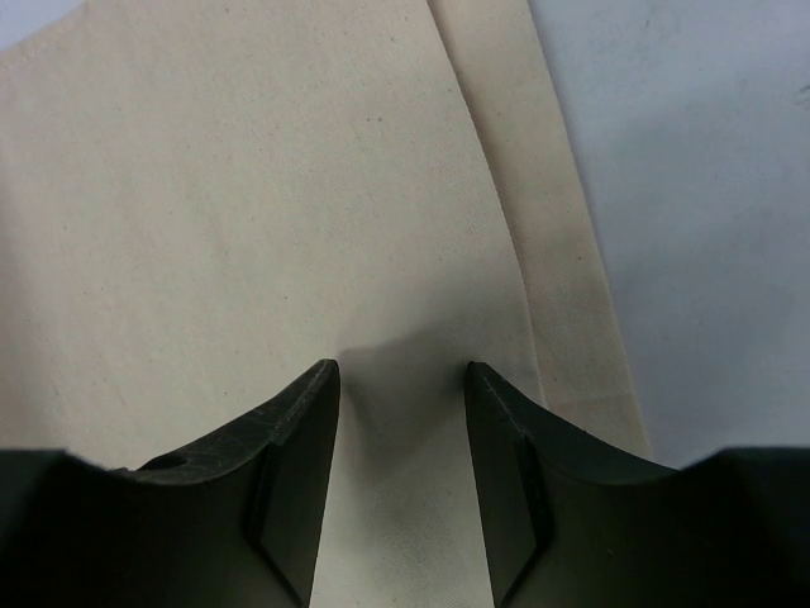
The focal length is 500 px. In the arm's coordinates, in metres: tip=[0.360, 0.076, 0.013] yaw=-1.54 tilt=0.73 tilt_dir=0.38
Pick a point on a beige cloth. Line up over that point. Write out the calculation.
Beige cloth: pixel (487, 34)
Where the gripper would land: (396, 361)
Gap right in the picture ≈ 0.024 m
Gap up in the picture ≈ 0.092 m
Picture right, in the arm's axes = (cos(yaw), sin(yaw)) = (cos(-1.54), sin(-1.54)) = (0.031, -1.000)
Picture up, in the arm's axes = (-sin(yaw), cos(yaw)) = (1.000, 0.031)
Move = gap right × picture right + gap up × picture up = 0.024 × (0.031, -1.000) + 0.092 × (1.000, 0.031) = (0.093, -0.021) m
Goal = tip + move = (0.360, 0.076) + (0.093, -0.021) = (0.453, 0.055) m
Distance to move = √(0.093² + (-0.021)²) = 0.095 m
Lined up to begin with (within 0.02 m)? 0.095 ≥ 0.02, so no
